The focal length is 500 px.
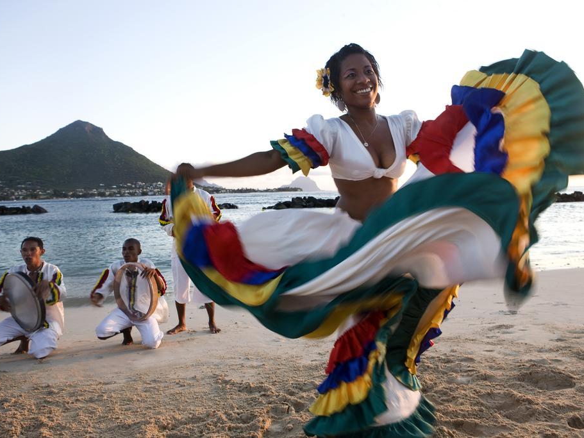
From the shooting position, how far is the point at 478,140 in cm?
214

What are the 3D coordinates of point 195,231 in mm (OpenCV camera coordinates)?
(-494, 63, 2573)

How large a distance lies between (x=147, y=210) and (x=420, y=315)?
42307 millimetres

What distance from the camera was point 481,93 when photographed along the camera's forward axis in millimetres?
2203

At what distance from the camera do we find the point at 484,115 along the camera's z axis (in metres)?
2.17

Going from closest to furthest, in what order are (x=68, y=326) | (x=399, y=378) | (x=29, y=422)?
(x=399, y=378)
(x=29, y=422)
(x=68, y=326)

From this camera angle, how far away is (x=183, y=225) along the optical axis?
2605 mm

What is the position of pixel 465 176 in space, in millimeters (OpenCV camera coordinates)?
(651, -161, 1886)

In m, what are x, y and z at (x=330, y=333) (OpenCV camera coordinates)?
(0.18, 0.53, 2.30)

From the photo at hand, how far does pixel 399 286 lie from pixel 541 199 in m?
0.68

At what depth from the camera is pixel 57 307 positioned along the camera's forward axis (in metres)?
5.13

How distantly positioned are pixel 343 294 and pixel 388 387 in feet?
1.77

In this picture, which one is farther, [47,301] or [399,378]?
[47,301]

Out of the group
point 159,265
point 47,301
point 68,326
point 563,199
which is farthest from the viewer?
point 563,199

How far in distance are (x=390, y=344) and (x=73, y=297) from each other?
6812 millimetres

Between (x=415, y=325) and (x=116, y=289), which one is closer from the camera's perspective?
(x=415, y=325)

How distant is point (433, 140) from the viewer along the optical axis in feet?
7.51

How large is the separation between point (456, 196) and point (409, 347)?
3.06 feet

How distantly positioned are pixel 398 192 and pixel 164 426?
2.08m

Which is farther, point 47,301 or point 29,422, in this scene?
point 47,301

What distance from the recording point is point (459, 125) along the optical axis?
233 cm

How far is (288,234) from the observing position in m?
2.46

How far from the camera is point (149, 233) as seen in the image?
21691 millimetres
